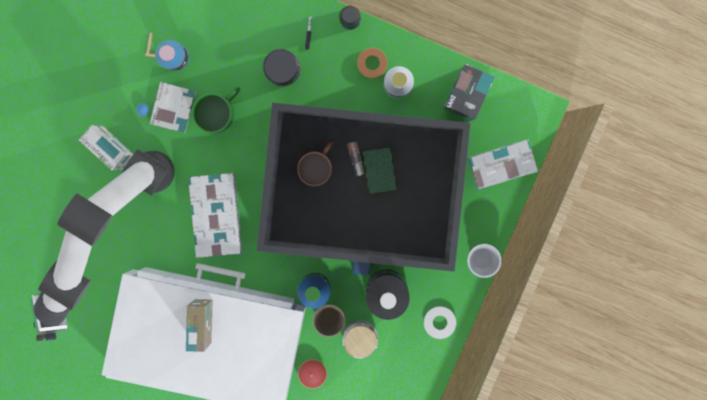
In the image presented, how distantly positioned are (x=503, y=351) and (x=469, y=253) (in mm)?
232

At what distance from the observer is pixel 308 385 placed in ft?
13.24

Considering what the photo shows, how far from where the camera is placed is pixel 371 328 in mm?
3975

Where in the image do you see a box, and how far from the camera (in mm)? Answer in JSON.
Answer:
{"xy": [502, 164], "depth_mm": 3982}

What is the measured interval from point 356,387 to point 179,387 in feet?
1.30

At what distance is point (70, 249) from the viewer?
345.6 centimetres

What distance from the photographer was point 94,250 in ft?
13.38

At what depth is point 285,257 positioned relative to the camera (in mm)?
4076

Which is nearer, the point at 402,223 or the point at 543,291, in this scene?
the point at 402,223

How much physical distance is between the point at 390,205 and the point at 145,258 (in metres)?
0.53

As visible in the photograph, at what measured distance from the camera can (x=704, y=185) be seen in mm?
4810

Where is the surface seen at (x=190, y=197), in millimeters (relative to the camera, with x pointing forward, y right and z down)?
(4010, -340, -4)

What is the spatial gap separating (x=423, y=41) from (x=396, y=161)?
0.854ft

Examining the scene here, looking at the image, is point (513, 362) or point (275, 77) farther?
point (513, 362)

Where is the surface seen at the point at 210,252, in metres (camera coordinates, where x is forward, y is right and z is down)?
(4.011, -0.299, 0.111)

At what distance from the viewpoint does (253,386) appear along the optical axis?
391.3 centimetres

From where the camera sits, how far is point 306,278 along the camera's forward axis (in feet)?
12.93
